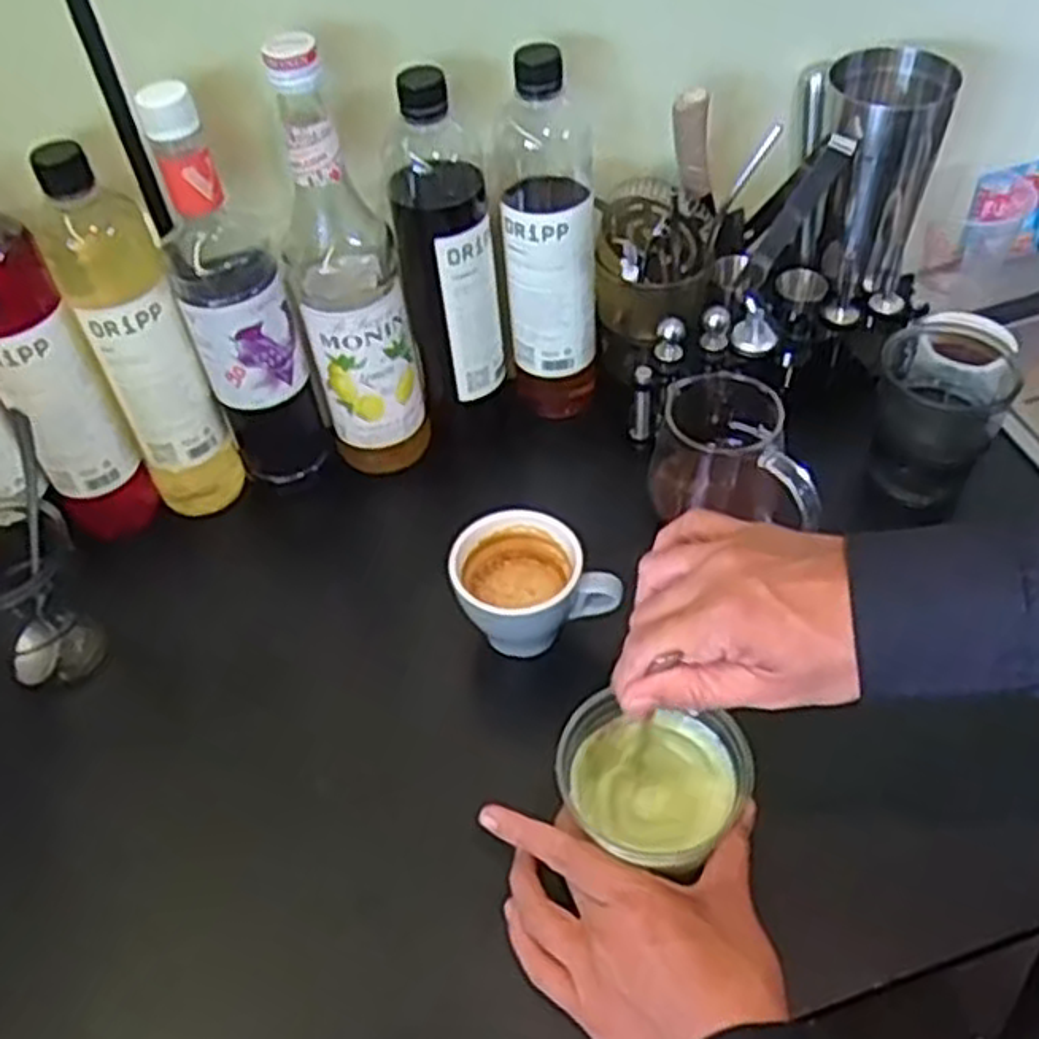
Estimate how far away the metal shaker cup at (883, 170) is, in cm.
72.8
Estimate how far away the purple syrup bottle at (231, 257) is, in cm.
67.0
